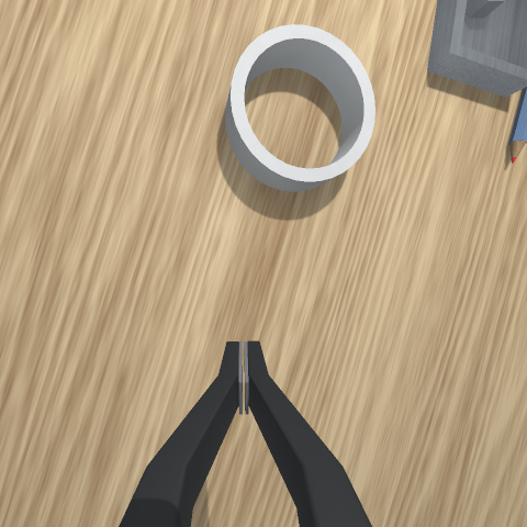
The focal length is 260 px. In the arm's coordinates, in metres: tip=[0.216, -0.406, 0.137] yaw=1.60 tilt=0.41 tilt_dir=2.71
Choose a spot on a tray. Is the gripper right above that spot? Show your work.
Tray: pixel (490, 36)
Spot straight below the gripper: (224, 320)
Gap right in the image ≈ 0.209 m
Gap up in the image ≈ 0.213 m
Image right, in the arm's axes = (cos(yaw), sin(yaw)) = (cos(1.60), sin(1.60)) = (-0.029, 1.000)
Image up, in the arm's axes = (-sin(yaw), cos(yaw)) = (-1.000, -0.029)
Move = gap right × image right + gap up × image up = 0.209 × (-0.029, 1.000) + 0.213 × (-1.000, -0.029) = (-0.219, 0.203) m
Goal = tip + move = (0.216, -0.406) + (-0.219, 0.203) = (-0.003, -0.203) m
Length of the move = √((-0.219)² + 0.203²) = 0.299 m
Lined up (within 0.02 m)? 0.299 ≥ 0.02, so no
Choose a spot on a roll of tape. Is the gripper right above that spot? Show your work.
Roll of tape: pixel (323, 66)
Spot straight below the gripper: (224, 320)
Gap right in the image ≈ 0.065 m
Gap up in the image ≈ 0.167 m
Image right, in the arm's axes = (cos(yaw), sin(yaw)) = (cos(1.60), sin(1.60)) = (-0.029, 1.000)
Image up, in the arm's axes = (-sin(yaw), cos(yaw)) = (-1.000, -0.029)
Move = gap right × image right + gap up × image up = 0.065 × (-0.029, 1.000) + 0.167 × (-1.000, -0.029) = (-0.169, 0.060) m
Goal = tip + move = (0.216, -0.406) + (-0.169, 0.060) = (0.047, -0.346) m
Length of the move = √((-0.169)² + 0.060²) = 0.179 m
Lined up (within 0.02 m)? 0.179 ≥ 0.02, so no
